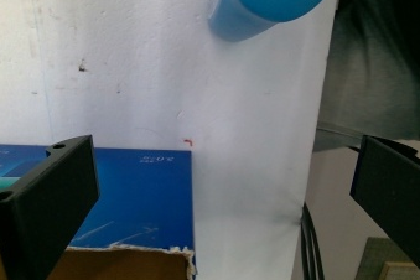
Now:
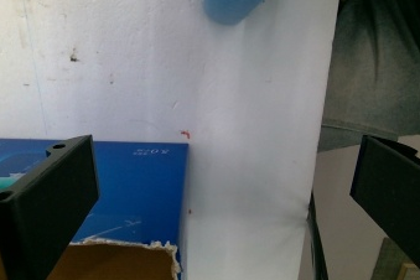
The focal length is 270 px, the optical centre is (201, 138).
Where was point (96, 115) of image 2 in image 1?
[102, 123]
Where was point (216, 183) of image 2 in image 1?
[216, 188]
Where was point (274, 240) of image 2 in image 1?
[270, 241]
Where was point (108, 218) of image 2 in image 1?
[127, 225]
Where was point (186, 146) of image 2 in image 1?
[189, 154]
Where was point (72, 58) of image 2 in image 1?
[80, 68]
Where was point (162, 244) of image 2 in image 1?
[181, 249]
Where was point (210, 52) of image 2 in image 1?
[213, 65]
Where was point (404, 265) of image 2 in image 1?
[386, 264]
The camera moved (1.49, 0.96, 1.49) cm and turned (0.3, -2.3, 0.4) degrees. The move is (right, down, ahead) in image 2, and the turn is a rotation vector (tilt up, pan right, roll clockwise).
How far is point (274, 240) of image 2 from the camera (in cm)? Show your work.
Same point in image 1: (270, 241)
Lens distortion: small
Without the rotation = (270, 241) rotated by (-0.3, 2.3, -0.4) degrees = (283, 243)
Shift in x = 283 - 274 = 9 px, too small to triangulate
Depth by eye ~ 33.1 cm
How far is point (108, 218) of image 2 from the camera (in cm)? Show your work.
Same point in image 1: (127, 225)
Lens distortion: small
Without the rotation = (127, 225) rotated by (-0.3, 2.3, -0.4) degrees = (139, 226)
Shift in x = 139 - 108 = 31 px
Pixels from centre = 139 - 201 = -62 px
Depth = (focal length * move right - pixels from centre * move ahead) / shift = (270 * 1.49 - (-62) * 1.49) / 31 = (402.3 - (-92.38)) / 31 = 494.68 / 31 = 16.0 cm
